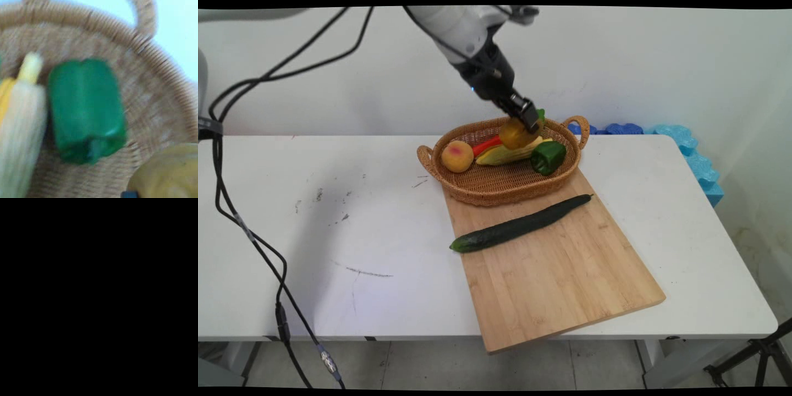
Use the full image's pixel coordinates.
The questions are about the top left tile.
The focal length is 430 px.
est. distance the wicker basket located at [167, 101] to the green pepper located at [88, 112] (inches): 3.1
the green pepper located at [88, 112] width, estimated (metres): 0.061
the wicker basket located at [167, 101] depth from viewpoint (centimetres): 38.6
